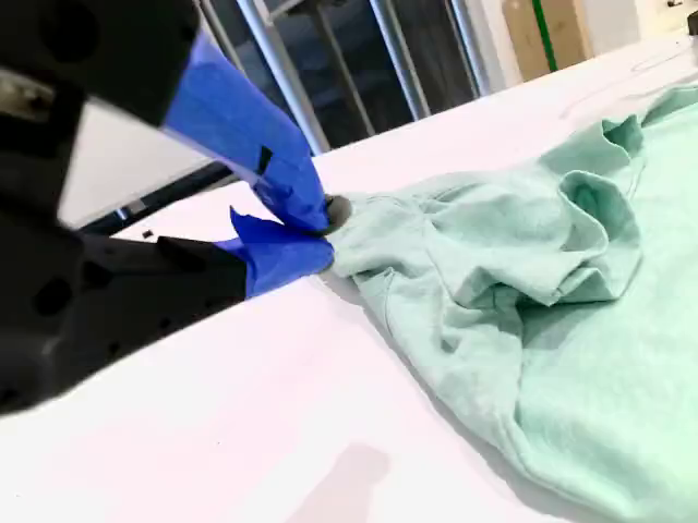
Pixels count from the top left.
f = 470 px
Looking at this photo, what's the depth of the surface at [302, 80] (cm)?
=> 212.1 cm.
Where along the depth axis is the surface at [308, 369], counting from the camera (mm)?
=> It's 186 mm away.
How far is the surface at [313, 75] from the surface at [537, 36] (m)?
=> Roughly 0.963 m.
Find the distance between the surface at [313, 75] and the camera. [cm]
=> 211.0 cm, roughly.
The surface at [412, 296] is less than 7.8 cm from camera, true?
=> No
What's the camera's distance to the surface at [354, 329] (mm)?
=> Roughly 200 mm from the viewpoint.
